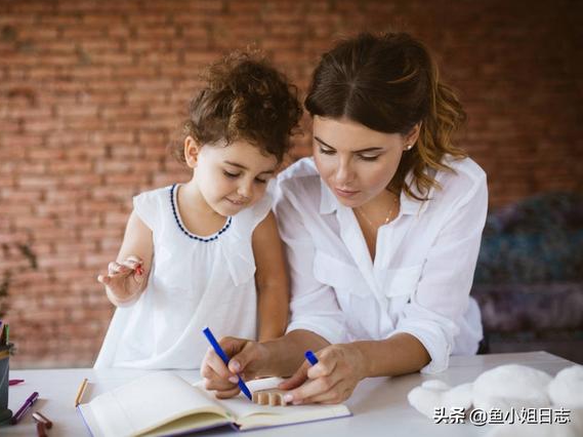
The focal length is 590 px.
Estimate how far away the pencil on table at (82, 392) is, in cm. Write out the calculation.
Endpoints: (87, 377), (76, 407)
Physical size ≈ 5.8 cm
Size in pixels = sqrt((87 - 76)^2 + (407 - 377)^2) = 32 px
Depth = focal length * physical size / size in pixels = 590 * 5.8 / 32 = 106.9 cm
